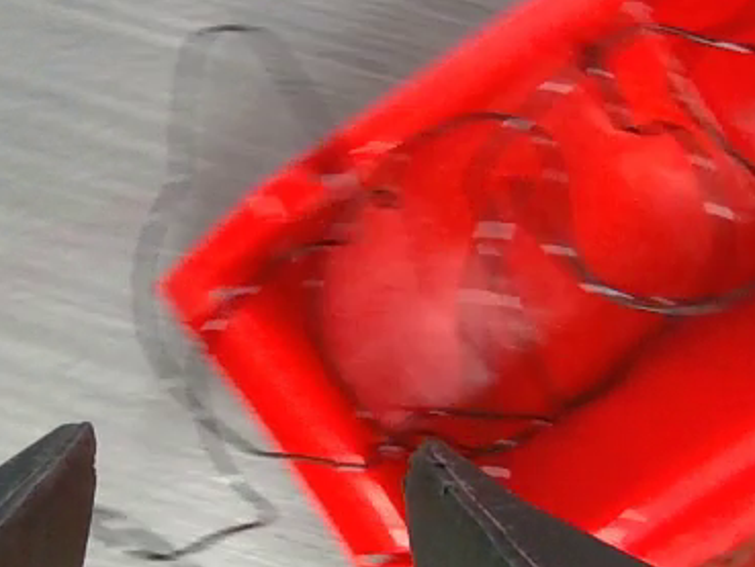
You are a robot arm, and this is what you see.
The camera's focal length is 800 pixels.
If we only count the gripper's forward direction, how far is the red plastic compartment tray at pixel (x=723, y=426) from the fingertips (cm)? 2.7 centimeters
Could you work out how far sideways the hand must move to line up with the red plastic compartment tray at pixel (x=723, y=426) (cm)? right: 11.3 centimeters
